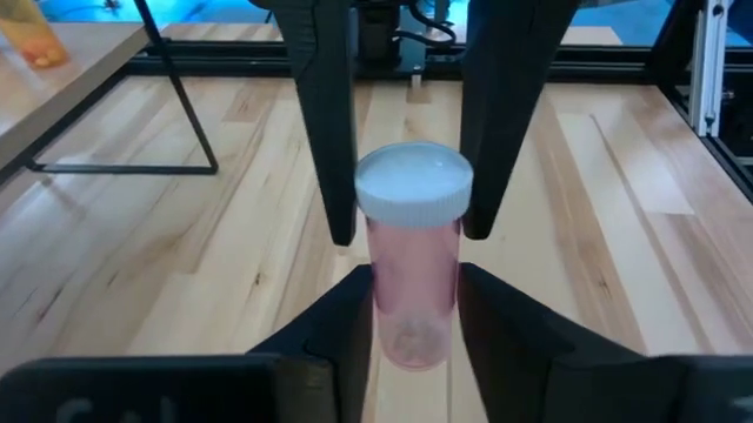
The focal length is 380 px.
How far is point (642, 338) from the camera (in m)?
0.26
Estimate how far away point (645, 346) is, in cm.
25.8
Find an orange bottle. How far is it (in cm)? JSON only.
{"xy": [25, 27], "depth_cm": 22.5}
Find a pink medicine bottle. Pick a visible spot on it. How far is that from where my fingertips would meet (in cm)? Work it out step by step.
Where the fingertips would meet: at (415, 281), depth: about 11.0 cm
Pink medicine bottle: at (414, 176), depth: about 8.9 cm
Forward = object depth - fingertip depth = 8.9 - 11.0 = -2.1 cm
Right of the fingertips: about -0.2 cm
Down from the fingertips: about -2.8 cm
Distance = sqrt(forward^2 + right^2 + down^2) = sqrt((-2.1)^2 + (-0.2)^2 + (-2.8)^2) = 3.5 cm
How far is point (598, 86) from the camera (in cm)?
49.2
